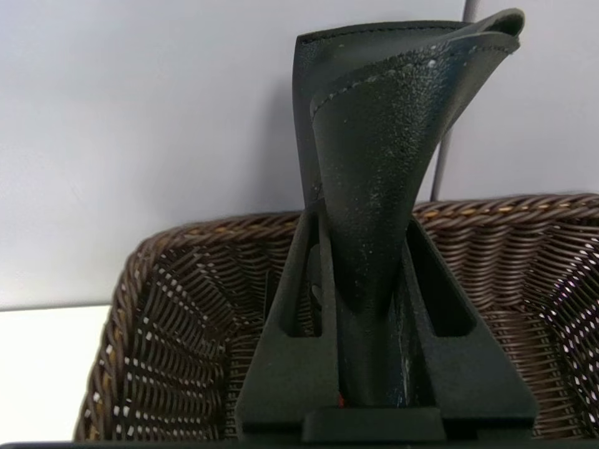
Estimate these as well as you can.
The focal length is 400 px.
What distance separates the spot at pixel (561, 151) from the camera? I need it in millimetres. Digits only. 196
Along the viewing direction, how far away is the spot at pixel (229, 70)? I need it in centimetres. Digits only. 16.7
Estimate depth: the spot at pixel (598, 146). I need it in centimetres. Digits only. 19.3
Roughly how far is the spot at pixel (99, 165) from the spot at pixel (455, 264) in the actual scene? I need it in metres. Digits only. 0.213
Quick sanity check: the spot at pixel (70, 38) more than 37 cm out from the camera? no
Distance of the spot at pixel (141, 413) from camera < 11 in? yes
